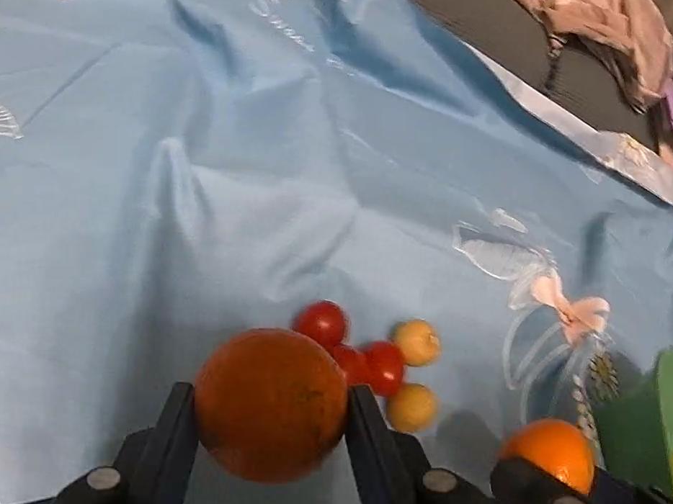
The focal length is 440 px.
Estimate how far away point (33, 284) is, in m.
0.192
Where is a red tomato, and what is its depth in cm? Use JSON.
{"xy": [321, 322], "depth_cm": 21.4}
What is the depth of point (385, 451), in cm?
8.8
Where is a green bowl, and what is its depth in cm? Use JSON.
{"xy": [626, 430], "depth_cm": 21.1}
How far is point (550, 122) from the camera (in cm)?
48.0
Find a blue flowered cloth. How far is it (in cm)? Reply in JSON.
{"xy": [174, 137], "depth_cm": 22.9}
